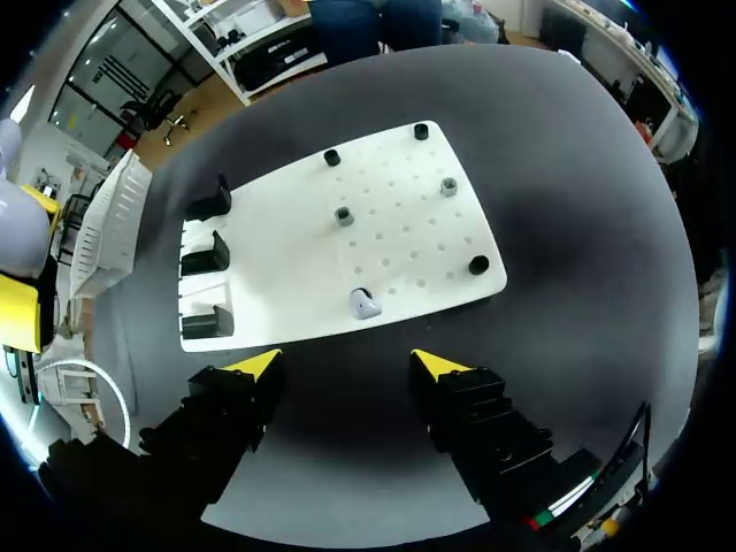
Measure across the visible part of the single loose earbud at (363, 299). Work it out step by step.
True span ≈ 1.7 cm
Endpoints: (359, 288), (369, 317)
Span in the image = √((369 − 359)² + (317 − 288)²) = 31 px
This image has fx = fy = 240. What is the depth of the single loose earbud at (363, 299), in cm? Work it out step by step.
Distance from the camera = focal length × true span ÷ span in the image = 240 × 1.7 ÷ 31 = 13.2 cm
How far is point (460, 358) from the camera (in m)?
0.142
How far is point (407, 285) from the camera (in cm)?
15.8
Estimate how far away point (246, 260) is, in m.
0.197
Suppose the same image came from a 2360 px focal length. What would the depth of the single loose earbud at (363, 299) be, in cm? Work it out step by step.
Distance from the camera = focal length × true span ÷ span in the image = 2360 × 1.7 ÷ 31 = 129.4 cm
